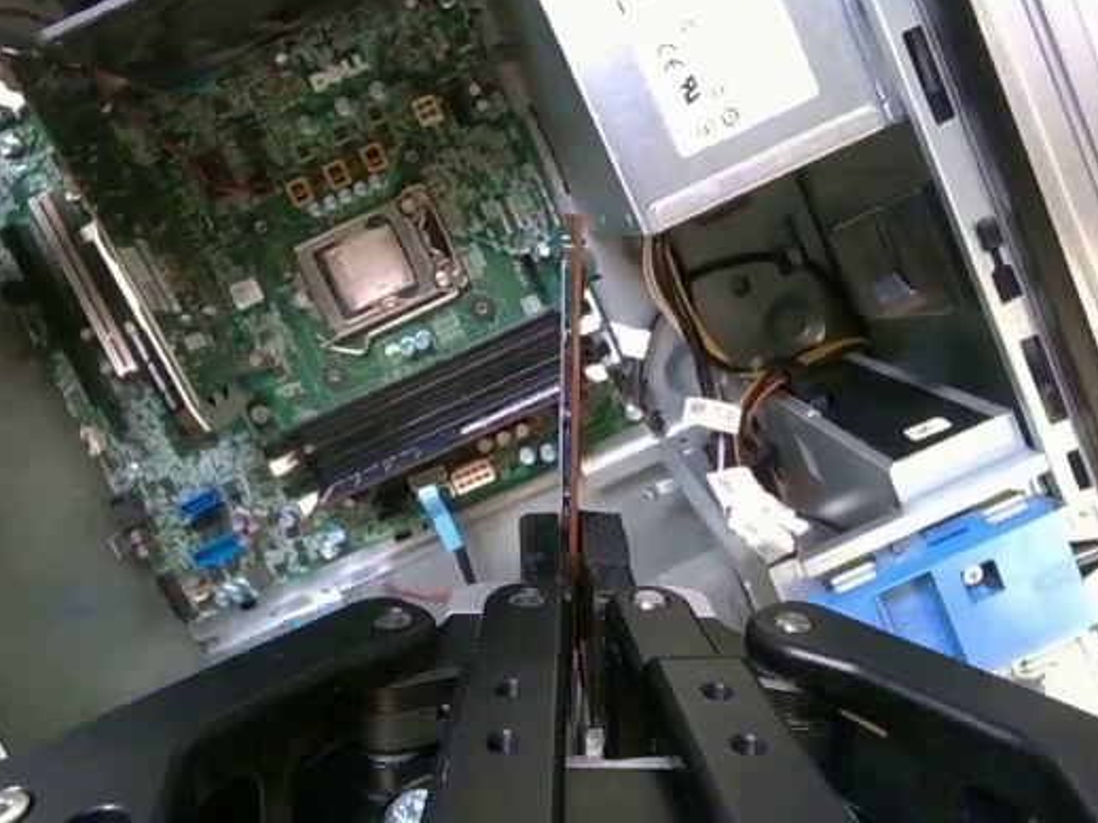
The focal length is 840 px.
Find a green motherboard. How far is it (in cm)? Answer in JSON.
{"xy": [322, 218], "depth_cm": 37.8}
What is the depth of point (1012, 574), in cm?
24.1
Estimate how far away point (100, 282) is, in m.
0.371
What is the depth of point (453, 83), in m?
0.372
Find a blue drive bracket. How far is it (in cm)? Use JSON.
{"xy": [984, 589], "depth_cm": 24.5}
